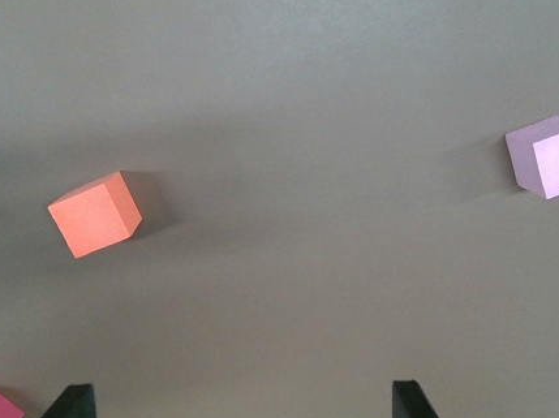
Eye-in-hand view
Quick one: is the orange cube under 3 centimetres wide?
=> no
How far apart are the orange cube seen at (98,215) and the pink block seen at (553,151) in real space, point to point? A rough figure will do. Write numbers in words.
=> forty-five centimetres
